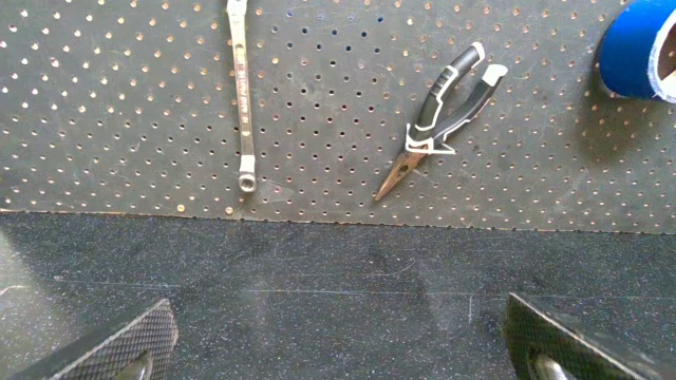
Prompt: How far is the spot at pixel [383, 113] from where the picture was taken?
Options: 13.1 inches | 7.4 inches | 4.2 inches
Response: 13.1 inches

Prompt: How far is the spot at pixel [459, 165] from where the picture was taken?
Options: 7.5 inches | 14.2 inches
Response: 14.2 inches

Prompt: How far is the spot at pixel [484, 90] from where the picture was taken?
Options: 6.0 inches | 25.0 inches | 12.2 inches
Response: 12.2 inches

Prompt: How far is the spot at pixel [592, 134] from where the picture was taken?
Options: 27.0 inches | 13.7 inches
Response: 13.7 inches

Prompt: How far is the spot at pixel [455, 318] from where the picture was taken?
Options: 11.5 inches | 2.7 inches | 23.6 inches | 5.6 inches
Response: 11.5 inches

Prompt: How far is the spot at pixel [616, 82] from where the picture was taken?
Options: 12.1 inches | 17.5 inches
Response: 12.1 inches

